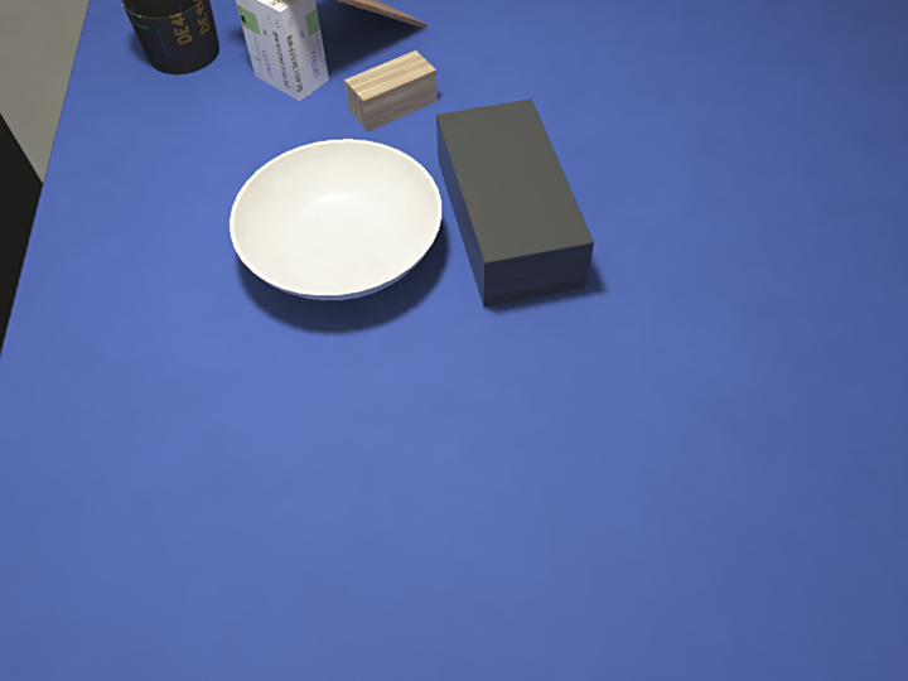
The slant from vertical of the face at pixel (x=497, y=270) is 0 degrees.
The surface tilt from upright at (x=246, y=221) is 31 degrees.
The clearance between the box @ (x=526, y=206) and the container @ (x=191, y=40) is 10 inches.
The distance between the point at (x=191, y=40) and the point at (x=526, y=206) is 15 inches.
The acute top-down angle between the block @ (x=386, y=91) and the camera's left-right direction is 33 degrees.
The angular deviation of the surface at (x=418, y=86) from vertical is 1 degree.
